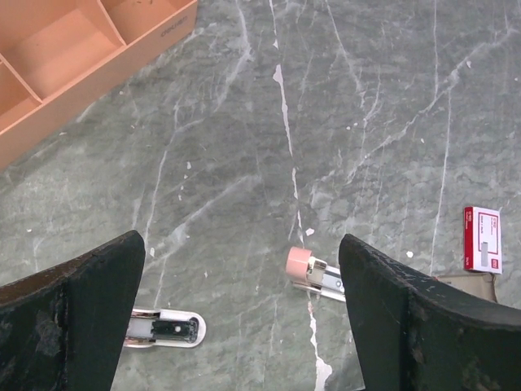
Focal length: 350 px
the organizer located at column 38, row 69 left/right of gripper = Left.
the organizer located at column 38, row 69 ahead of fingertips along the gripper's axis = 172 mm.
